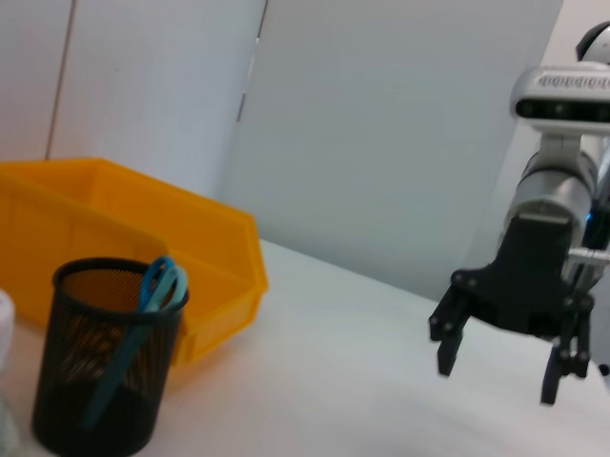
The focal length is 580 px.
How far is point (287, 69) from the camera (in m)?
0.847
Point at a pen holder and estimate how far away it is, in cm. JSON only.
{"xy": [96, 316], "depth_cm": 32.9}
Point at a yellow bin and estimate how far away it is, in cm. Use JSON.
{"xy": [67, 209], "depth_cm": 44.2}
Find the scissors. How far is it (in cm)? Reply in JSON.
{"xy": [164, 270], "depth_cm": 38.3}
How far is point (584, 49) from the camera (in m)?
1.880
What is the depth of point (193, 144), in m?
0.784
